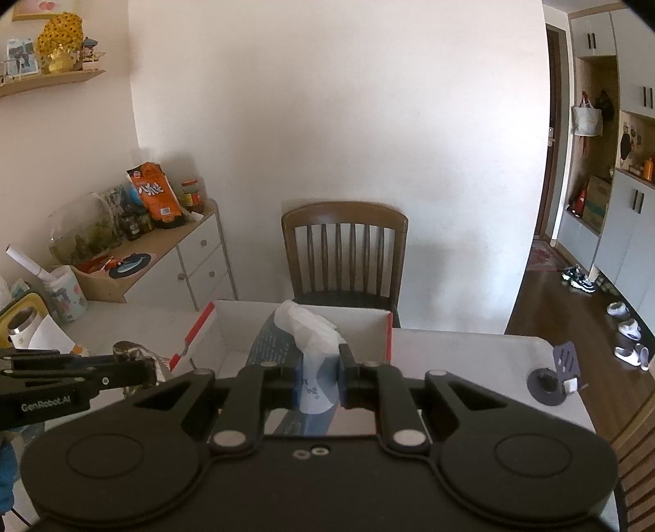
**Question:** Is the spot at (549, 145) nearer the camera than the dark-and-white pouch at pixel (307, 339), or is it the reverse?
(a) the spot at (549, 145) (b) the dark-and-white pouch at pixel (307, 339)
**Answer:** b

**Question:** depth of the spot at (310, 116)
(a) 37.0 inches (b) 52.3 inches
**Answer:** a

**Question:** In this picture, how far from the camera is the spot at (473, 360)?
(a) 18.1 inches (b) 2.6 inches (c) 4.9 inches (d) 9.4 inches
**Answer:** a

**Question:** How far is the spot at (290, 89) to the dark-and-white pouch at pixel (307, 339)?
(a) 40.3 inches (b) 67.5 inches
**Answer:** a

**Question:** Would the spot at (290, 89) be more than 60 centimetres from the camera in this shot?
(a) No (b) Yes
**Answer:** b

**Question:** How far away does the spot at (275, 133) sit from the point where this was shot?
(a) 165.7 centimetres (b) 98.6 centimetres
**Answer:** b

